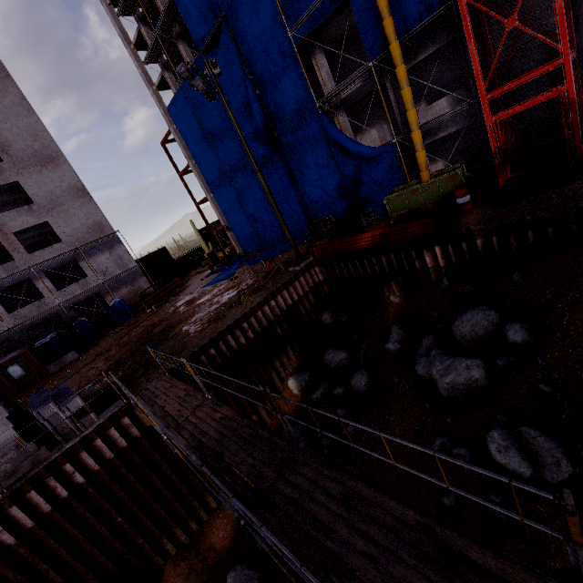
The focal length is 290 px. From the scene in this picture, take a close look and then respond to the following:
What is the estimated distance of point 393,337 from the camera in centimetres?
1268

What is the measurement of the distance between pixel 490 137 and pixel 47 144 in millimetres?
36822

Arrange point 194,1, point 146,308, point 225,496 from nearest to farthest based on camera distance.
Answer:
point 225,496
point 194,1
point 146,308

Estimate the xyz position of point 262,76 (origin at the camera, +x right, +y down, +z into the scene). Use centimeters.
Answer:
(-193, -1453, 1966)

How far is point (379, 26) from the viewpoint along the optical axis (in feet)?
46.5

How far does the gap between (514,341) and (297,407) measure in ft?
32.6

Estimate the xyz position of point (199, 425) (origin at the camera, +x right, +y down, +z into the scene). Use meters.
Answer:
(-2.32, 3.41, 7.39)

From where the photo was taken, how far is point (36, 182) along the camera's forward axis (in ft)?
91.1

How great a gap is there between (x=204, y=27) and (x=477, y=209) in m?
22.3

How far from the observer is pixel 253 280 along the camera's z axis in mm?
19891

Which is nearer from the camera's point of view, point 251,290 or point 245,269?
point 251,290

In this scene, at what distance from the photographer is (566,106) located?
35.4ft

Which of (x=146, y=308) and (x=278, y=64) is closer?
(x=278, y=64)

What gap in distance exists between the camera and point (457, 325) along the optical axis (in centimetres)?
999

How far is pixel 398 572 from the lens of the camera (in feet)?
10.5

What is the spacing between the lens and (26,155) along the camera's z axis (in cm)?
2741

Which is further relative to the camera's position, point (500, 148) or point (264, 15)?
point (264, 15)

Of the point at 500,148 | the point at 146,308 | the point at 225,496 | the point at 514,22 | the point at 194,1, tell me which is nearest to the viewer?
the point at 225,496

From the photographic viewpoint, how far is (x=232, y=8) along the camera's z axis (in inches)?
730

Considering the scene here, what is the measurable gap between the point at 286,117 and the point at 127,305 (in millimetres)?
23284

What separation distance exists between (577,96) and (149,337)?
24287 millimetres

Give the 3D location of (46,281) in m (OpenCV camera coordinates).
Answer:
(-23.35, -1.00, 27.83)

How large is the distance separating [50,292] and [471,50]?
117ft
